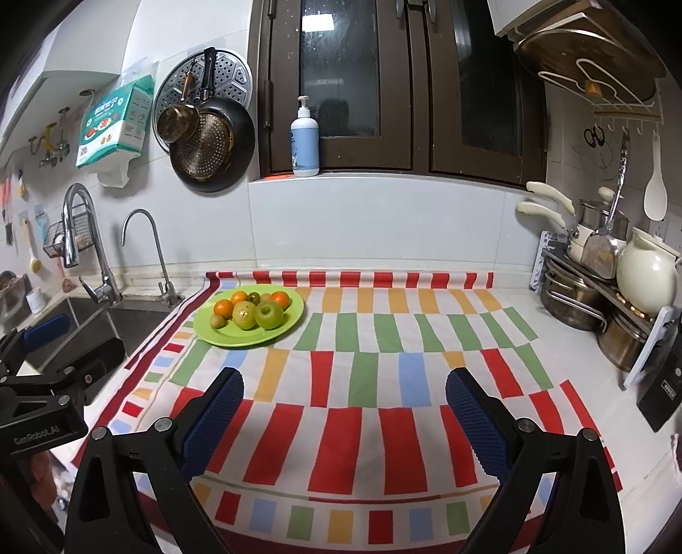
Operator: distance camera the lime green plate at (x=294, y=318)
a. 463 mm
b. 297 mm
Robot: a.
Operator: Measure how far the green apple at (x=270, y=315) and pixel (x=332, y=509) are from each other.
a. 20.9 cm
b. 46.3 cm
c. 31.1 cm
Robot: c.
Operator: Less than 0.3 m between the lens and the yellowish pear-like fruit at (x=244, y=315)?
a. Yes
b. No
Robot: b.
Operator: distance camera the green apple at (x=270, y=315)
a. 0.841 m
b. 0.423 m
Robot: b.
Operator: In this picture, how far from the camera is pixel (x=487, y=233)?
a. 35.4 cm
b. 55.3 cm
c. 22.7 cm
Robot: b.
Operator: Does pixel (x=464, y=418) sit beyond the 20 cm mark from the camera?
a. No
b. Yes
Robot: a.
